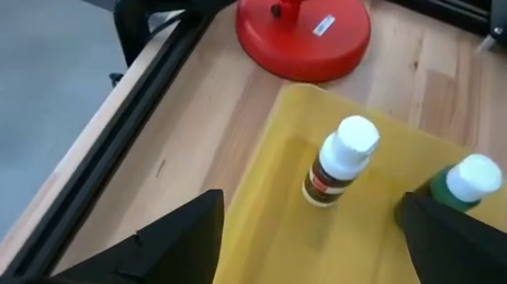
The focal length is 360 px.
Along the gripper's forward direction, how far do the fingertips have left to the white cap at (474, 177) in cm?
Around 11.0 centimeters forward.
What's the fingertip-to-target distance if the target is the bottle at (350, 144) in cm?
Distance is 11.8 centimeters.
The white cap at (474, 177) sideways from the fingers: how far in cm?
Close to 11.0 centimeters right.
